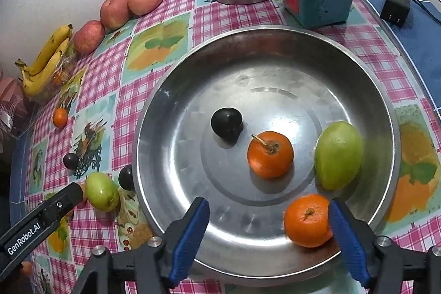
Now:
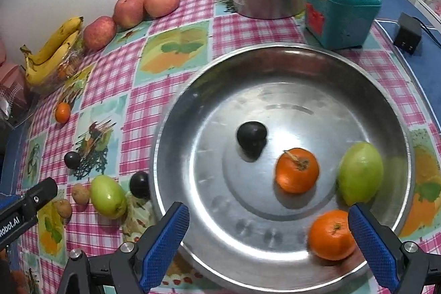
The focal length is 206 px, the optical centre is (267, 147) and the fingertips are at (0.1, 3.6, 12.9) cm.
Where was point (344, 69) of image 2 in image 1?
[320, 46]
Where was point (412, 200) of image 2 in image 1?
[397, 184]
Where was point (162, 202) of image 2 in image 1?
[144, 192]
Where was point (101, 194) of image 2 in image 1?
[94, 189]
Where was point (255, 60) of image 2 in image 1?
[228, 47]
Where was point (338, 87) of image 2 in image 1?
[316, 66]
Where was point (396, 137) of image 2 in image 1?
[379, 115]
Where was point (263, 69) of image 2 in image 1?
[237, 54]
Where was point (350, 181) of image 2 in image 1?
[325, 164]
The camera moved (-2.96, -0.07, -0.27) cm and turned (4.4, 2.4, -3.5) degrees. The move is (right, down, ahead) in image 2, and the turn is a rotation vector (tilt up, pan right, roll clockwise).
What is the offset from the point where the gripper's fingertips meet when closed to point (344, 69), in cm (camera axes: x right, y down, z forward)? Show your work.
Match in image 1: (320, 46)
Lens distortion: too large to triangulate
Estimated depth: about 19.1 cm
Right of the camera: about 8.0 cm
Down from the camera: about -8.0 cm
Offset = (right, down, depth) - fingertips = (8.0, -8.0, 19.1) - (0.1, 3.6, 12.9) = (7.9, -11.6, 6.2) cm
Between the fingers? no
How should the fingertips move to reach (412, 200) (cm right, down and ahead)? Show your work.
Match in image 1: (397, 184)
Lens distortion: too large to triangulate
Estimated depth: about 13.6 cm
Right of the camera: about 12.1 cm
Down from the camera: about 4.4 cm
Offset = (right, down, depth) - fingertips = (12.1, 4.4, 13.6) - (0.1, 3.6, 12.9) = (12.0, 0.8, 0.7) cm
Between the fingers? no
